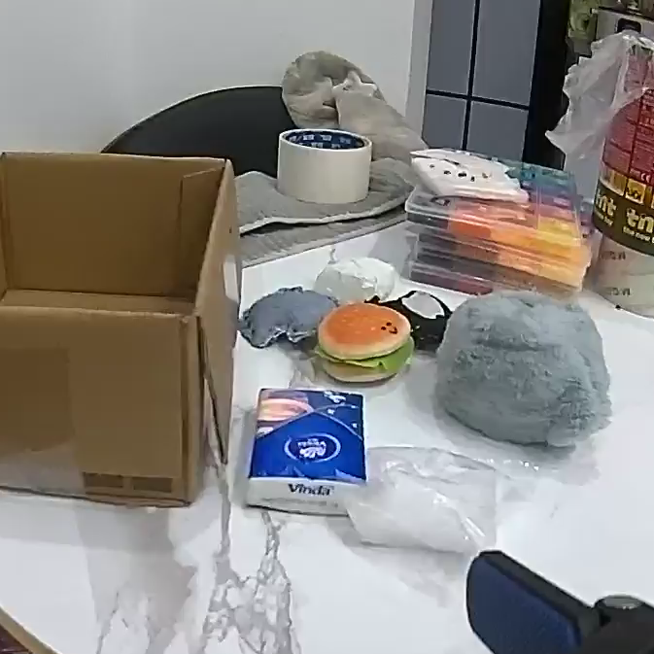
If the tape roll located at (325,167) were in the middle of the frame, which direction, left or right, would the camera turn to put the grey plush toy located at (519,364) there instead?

Right.

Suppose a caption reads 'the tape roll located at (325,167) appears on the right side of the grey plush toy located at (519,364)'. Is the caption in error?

Yes.

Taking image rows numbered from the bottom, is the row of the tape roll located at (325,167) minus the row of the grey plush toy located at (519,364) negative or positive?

Positive.

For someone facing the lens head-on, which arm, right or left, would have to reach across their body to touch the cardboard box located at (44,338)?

Left.

